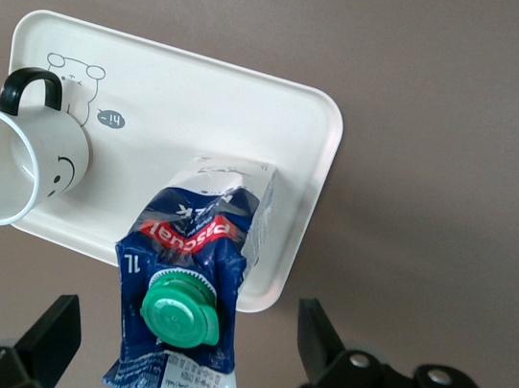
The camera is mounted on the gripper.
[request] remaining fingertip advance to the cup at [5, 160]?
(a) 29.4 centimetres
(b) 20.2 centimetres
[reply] (b) 20.2 centimetres
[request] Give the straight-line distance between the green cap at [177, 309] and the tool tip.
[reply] 1.3 centimetres
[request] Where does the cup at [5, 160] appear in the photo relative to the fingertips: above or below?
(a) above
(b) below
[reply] (a) above
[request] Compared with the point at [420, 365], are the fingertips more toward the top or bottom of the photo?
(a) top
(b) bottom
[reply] (a) top
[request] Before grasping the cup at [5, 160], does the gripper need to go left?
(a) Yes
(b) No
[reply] (a) Yes
